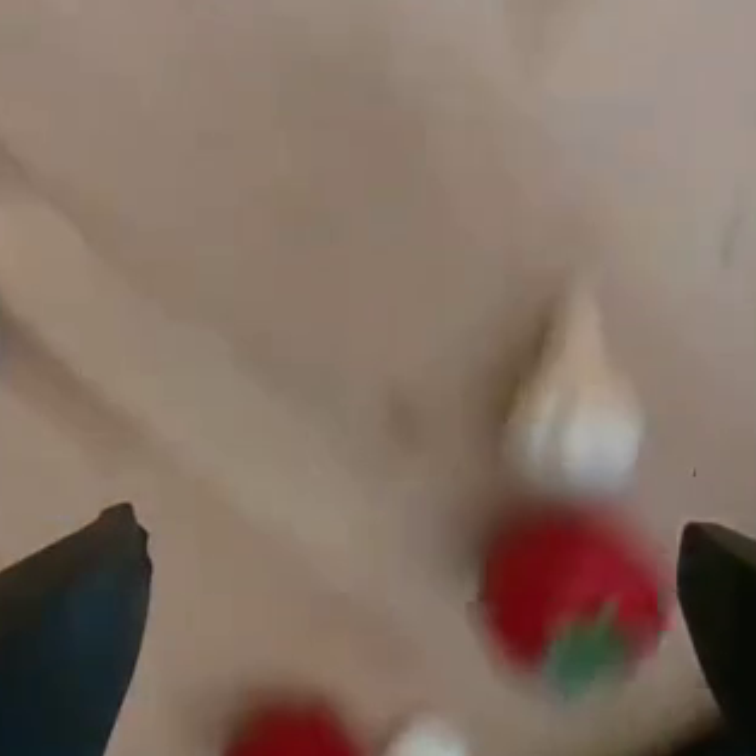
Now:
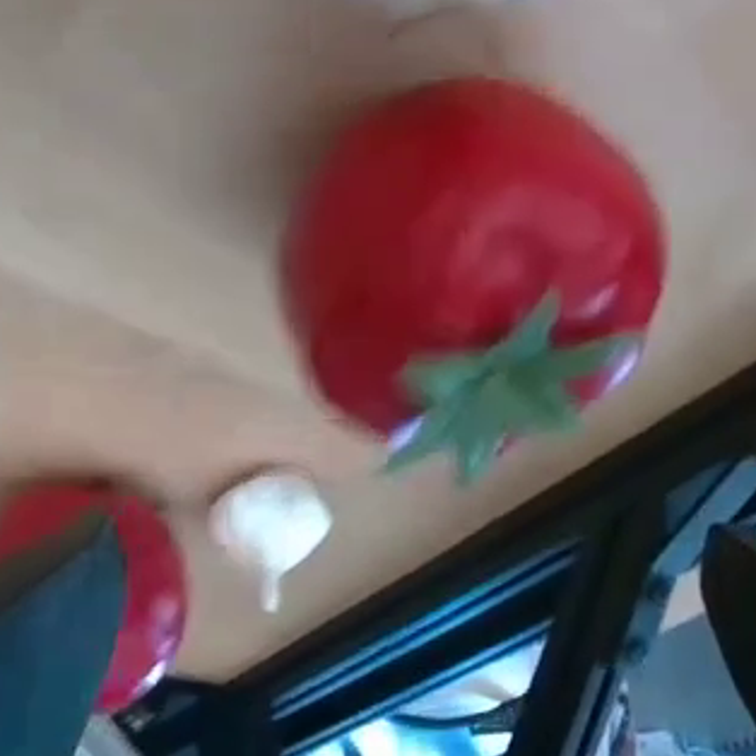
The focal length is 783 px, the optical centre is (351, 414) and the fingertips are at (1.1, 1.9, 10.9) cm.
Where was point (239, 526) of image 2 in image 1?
out of view
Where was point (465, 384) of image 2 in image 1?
[576, 630]
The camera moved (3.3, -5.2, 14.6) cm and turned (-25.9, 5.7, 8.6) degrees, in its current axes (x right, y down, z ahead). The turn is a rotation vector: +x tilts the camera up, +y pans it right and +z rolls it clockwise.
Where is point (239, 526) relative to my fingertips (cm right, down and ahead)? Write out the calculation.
Same point in image 1: out of view, so can't triangulate
Estimated depth ≈ 23.9 cm
Right of the camera = (x − centre x) × depth / focal length = (239 − 351) × 23.9 / 783 = -3.4 cm
Down from the camera = (y − centre y) × depth / focal length = (526 − 414) × 23.9 / 783 = 3.4 cm
Offset = (right, down, depth) − fingertips = (-3.4, 3.4, 23.9) − (1.1, 1.9, 10.9) = (-4.5, 1.5, 13.0) cm
Would closing now pinch that exact spot? no
